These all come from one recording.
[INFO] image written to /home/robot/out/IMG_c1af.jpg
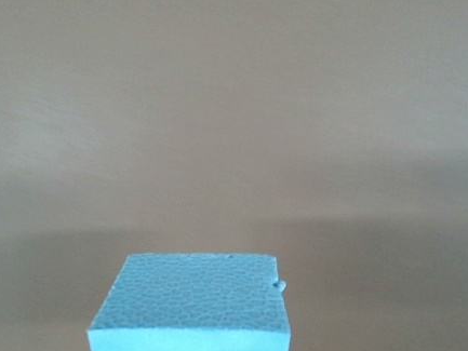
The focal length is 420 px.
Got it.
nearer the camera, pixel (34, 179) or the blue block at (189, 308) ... the blue block at (189, 308)
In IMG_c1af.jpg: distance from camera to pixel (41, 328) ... 14 inches
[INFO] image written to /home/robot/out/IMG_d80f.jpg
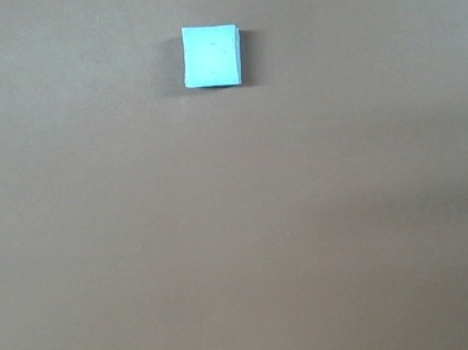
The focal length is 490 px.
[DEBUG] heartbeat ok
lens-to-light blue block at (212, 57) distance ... 21 inches
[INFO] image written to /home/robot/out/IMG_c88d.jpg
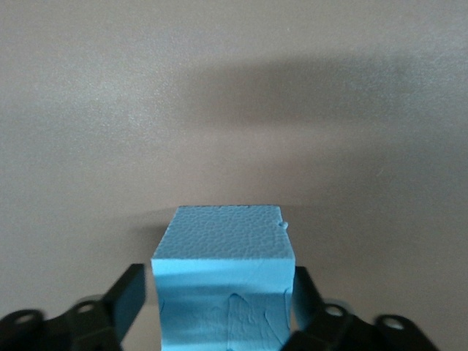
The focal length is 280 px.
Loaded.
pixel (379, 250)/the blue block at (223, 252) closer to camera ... the blue block at (223, 252)
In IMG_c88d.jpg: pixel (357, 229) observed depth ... 7 inches
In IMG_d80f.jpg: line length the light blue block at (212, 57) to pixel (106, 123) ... 7 inches
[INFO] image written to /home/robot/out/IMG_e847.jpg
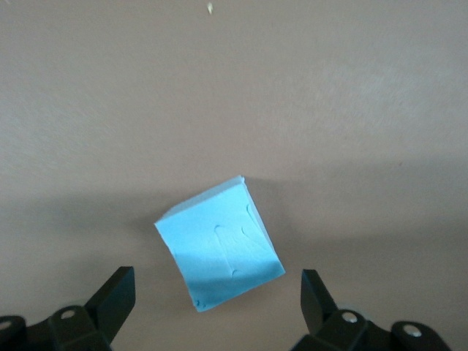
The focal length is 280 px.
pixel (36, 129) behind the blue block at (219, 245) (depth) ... 2 inches
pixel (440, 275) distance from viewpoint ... 9 inches
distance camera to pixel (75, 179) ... 8 inches
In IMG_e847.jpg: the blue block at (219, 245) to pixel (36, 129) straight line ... 7 inches
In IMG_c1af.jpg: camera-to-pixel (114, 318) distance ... 5 inches
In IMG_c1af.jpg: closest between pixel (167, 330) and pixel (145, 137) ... pixel (167, 330)
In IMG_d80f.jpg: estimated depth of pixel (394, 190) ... 24 inches
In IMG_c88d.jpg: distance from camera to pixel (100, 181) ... 6 inches
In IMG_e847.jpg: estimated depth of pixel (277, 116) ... 8 inches
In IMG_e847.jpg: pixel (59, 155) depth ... 8 inches
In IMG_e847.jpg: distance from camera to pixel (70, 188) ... 8 inches
